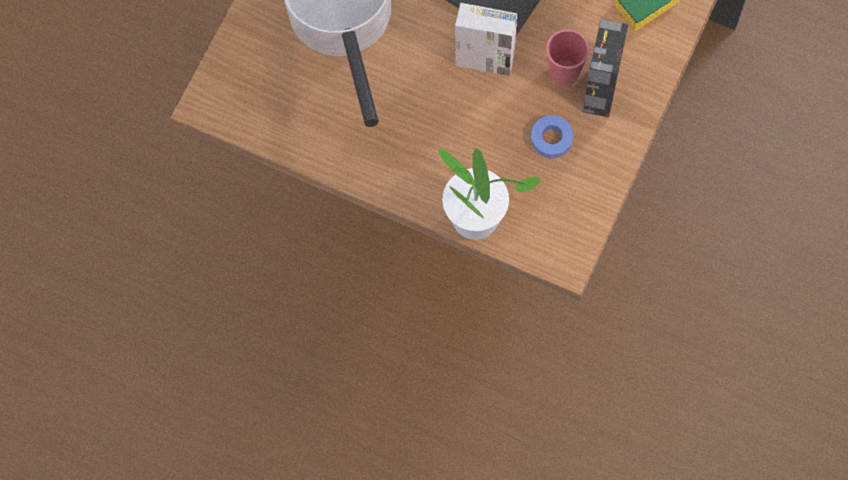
From where the picture was taken, the cup @ x=566, y=56 is about 292 cm away.
Relative to the camera, the box @ x=485, y=39 sits at a depth of 281 cm.
From the viewpoint of this photo, the surface at x=688, y=374 is 366 cm away.
The distance from the camera to the surface at x=320, y=394 is 366 cm.
From the lens, the surface at x=747, y=56 is about 387 cm away.
From the lens, the surface at x=365, y=30 is about 288 cm away.
Relative to the camera, the surface at x=769, y=36 sits at a depth of 388 cm.
